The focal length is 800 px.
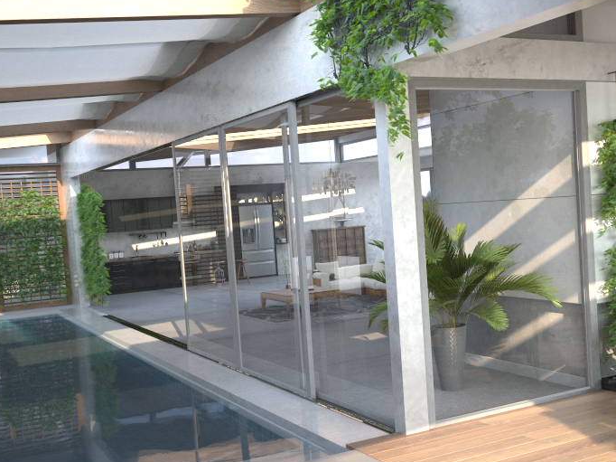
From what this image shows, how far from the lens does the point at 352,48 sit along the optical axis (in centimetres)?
598

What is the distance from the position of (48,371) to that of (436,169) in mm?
6305

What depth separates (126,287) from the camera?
774 inches

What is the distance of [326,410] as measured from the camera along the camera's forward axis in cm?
694

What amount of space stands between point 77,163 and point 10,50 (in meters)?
8.22

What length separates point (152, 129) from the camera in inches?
444

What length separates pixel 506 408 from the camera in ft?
20.8

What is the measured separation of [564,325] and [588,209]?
1014 millimetres

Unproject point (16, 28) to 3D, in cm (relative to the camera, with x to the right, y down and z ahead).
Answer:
(-241, -167, 679)

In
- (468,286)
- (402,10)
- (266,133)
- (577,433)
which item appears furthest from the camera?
(266,133)

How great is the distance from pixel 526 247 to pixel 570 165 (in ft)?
2.75

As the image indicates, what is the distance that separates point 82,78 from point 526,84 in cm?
540

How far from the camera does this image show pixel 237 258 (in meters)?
8.77

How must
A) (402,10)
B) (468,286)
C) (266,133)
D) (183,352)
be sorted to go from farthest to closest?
(183,352) → (266,133) → (468,286) → (402,10)

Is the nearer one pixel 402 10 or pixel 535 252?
pixel 402 10

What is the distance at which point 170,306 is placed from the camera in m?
16.0

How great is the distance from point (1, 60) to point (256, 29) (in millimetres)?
2699

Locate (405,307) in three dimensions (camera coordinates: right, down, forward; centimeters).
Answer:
(72, 57, 590)

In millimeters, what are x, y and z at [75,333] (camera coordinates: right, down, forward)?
(-3896, 1715, 13575)

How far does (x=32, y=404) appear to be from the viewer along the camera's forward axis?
8323 millimetres

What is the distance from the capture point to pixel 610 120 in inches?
271

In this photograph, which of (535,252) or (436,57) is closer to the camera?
(436,57)

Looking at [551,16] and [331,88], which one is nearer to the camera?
[551,16]
